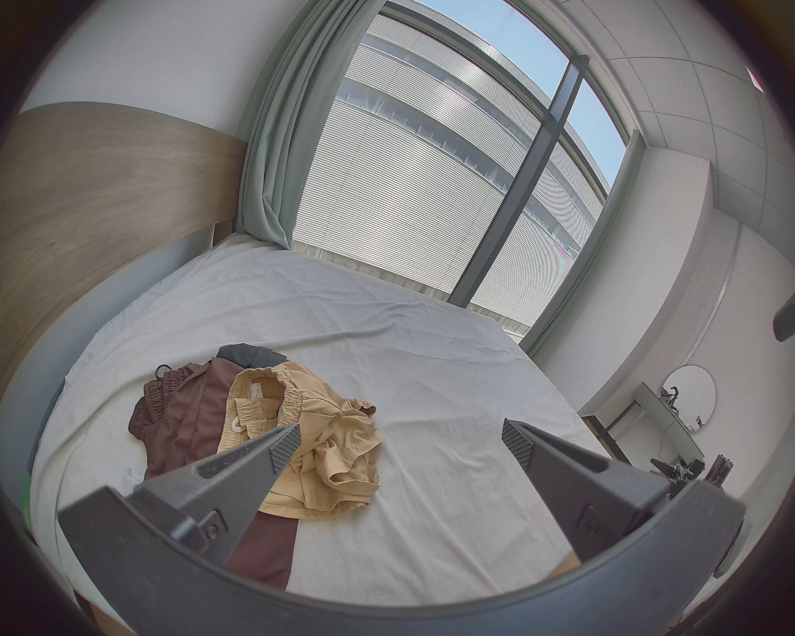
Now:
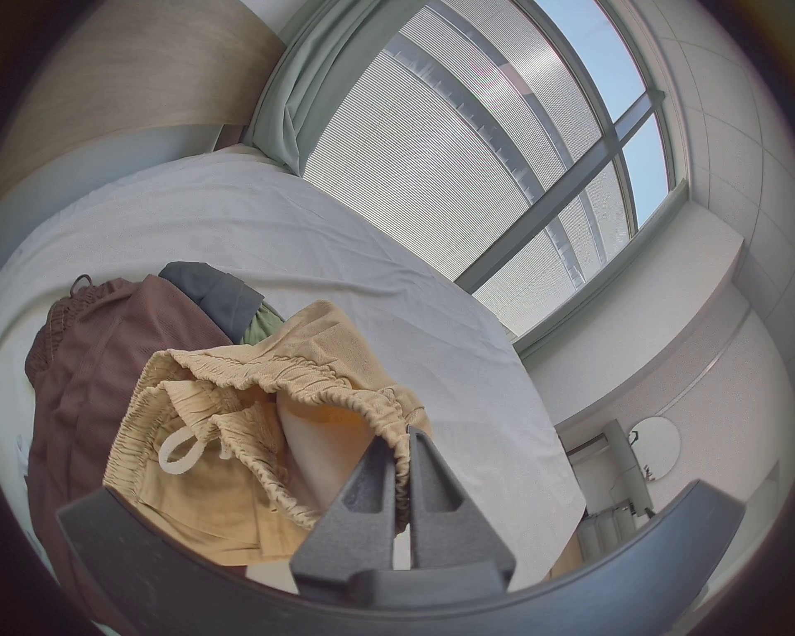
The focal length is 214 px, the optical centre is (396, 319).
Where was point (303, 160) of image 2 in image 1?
[289, 234]
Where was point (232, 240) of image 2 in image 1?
[254, 321]
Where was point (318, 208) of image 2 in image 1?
[310, 274]
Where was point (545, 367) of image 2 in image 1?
[561, 350]
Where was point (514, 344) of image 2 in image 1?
[525, 337]
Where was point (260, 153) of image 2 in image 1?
[252, 239]
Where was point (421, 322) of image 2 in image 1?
[412, 346]
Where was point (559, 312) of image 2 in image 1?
[555, 297]
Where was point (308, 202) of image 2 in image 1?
[302, 272]
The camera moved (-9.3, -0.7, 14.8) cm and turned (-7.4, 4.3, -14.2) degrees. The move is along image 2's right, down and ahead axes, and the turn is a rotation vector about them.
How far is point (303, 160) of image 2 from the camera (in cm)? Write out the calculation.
Same point in image 1: (289, 234)
Lens distortion: too large to triangulate
Depth ~ 77.9 cm
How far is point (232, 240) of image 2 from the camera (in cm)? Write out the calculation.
Same point in image 1: (254, 321)
Lens distortion: too large to triangulate
Depth ~ 34.3 cm
